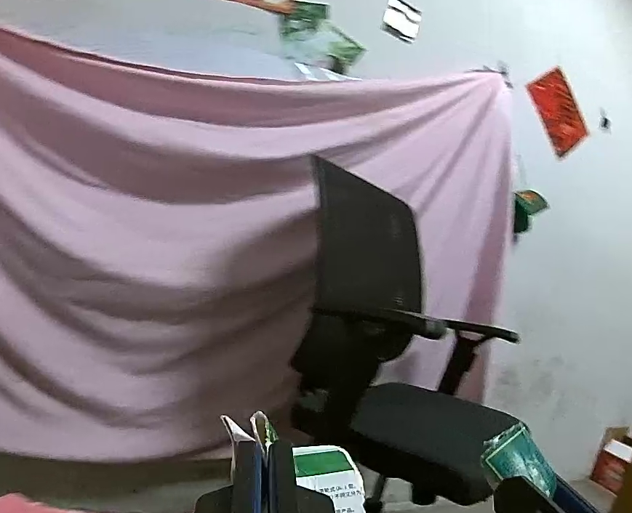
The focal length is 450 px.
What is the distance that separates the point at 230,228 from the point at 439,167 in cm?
65.0

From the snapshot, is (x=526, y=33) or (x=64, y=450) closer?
(x=64, y=450)

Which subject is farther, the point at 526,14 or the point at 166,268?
the point at 526,14

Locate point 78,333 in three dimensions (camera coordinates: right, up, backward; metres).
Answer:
(-0.521, -0.155, -0.873)

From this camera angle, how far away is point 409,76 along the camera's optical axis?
1.279m

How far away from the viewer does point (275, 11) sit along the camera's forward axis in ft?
3.639

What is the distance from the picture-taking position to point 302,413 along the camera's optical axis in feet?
2.628

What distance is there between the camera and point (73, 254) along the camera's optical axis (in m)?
0.851

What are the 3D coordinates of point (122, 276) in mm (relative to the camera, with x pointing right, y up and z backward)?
(-414, -34, -900)

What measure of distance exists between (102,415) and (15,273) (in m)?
0.382

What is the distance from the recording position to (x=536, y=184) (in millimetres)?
1514

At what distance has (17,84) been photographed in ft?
2.621

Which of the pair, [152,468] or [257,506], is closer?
[257,506]

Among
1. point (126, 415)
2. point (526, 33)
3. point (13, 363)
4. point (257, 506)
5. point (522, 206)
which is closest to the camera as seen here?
point (257, 506)

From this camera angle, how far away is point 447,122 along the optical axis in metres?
1.302

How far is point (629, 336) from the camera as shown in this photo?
189.9cm

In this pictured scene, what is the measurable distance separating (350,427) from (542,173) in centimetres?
130.2

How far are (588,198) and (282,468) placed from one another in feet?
6.562

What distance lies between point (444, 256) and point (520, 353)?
0.565m

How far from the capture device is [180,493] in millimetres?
1035

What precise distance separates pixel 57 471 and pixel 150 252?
0.616 metres

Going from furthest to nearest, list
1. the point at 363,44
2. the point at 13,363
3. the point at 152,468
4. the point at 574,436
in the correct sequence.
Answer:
the point at 574,436
the point at 363,44
the point at 152,468
the point at 13,363

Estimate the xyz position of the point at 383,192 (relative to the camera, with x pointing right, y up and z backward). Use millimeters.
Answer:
(175, 167, -1144)
